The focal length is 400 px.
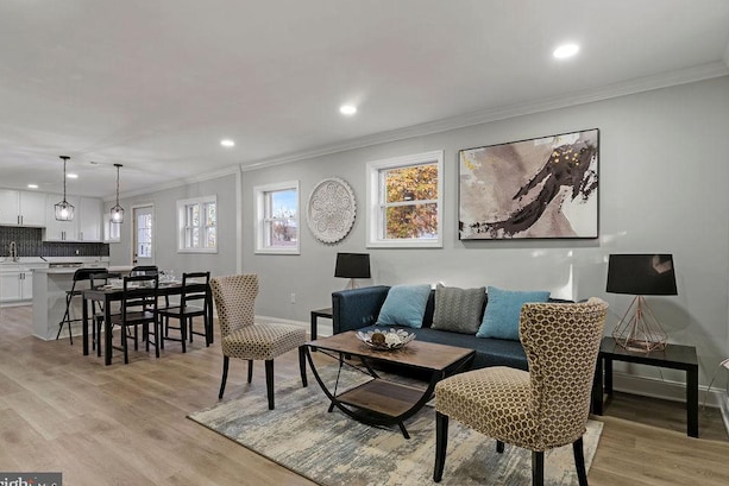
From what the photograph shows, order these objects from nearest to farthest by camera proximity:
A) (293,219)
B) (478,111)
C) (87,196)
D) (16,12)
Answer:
(16,12)
(478,111)
(293,219)
(87,196)

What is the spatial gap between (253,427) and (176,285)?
2904 mm

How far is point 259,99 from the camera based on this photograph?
3.61 meters

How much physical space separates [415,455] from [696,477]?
146 cm

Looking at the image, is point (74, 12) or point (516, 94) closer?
point (74, 12)

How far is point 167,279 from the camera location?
17.6 feet

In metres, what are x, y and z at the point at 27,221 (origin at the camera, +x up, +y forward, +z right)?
(0.46, 8.45, -7.25)

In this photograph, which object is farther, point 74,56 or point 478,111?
point 478,111

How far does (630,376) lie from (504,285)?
1.22 m

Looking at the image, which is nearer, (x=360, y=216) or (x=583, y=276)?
(x=583, y=276)

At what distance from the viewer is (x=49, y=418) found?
8.99 ft

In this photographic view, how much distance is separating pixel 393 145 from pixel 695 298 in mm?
3148

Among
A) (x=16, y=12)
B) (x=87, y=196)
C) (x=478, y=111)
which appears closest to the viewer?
(x=16, y=12)

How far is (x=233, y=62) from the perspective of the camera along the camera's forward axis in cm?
287

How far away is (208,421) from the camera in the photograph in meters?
2.70

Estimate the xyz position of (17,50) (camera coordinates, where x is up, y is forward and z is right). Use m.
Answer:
(1.29, 2.63, -2.32)

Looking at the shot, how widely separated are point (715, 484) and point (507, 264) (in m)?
2.14

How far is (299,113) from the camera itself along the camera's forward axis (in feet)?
13.1

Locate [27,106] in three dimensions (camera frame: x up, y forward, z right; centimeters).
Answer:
(127, 364, -312)

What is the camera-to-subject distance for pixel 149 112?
12.7 feet

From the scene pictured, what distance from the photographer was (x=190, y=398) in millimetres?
3140

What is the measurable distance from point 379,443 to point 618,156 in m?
2.96

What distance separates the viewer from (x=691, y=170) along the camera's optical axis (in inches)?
120
